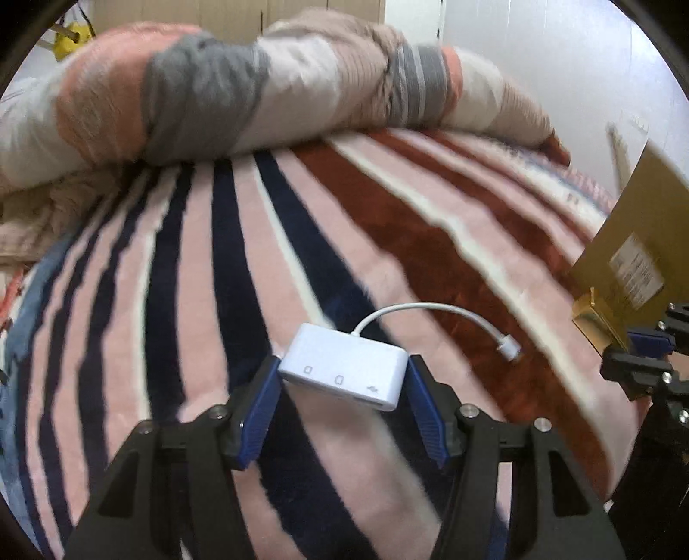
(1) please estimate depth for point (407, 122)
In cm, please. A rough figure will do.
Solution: about 50 centimetres
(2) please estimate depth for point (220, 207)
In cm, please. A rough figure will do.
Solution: about 28 centimetres
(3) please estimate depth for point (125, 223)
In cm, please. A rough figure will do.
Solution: about 26 centimetres
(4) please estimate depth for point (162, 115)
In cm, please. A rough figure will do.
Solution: about 22 centimetres
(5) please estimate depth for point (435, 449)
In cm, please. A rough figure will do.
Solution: about 7 centimetres
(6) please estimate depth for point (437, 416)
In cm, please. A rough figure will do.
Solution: about 8 centimetres
